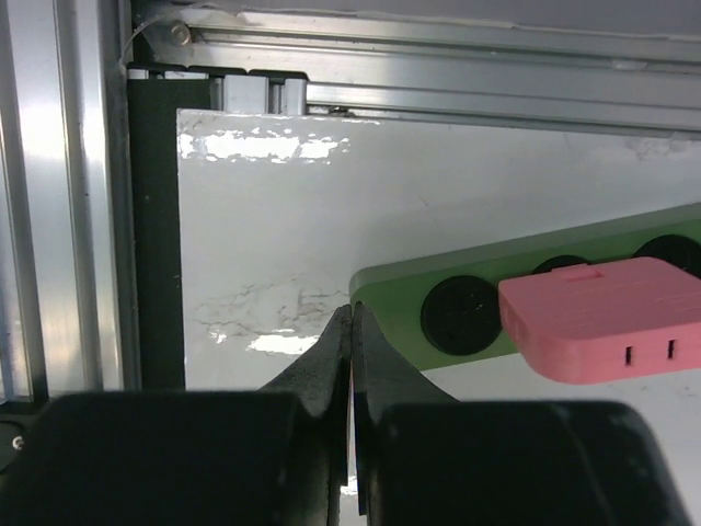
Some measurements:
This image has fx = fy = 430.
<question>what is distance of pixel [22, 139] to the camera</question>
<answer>19.9 centimetres</answer>
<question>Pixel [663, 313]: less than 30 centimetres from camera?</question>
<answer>yes</answer>
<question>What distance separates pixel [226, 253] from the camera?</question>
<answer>21.3 centimetres</answer>
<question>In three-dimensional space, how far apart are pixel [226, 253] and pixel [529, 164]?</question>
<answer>15.3 centimetres</answer>
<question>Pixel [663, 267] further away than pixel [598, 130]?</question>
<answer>no</answer>
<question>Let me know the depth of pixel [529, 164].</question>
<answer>20.4 centimetres</answer>
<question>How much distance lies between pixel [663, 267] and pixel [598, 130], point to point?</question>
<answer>7.8 centimetres</answer>
